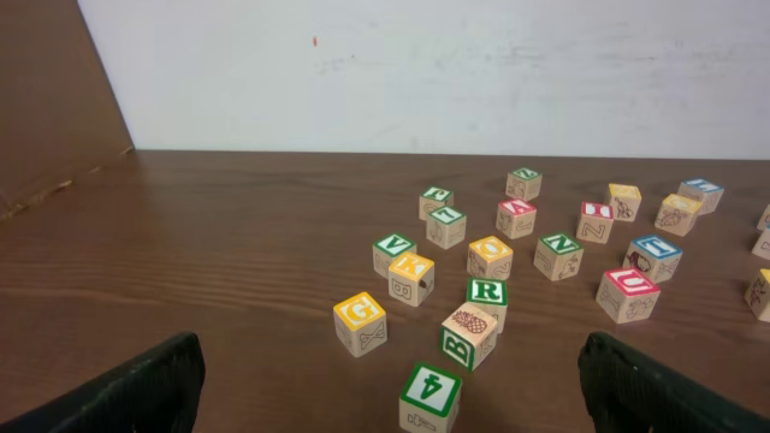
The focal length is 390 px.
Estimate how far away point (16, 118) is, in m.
0.496
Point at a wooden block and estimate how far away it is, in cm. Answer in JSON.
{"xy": [359, 313], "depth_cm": 29.1}
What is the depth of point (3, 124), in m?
0.483
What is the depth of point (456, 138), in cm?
60.2
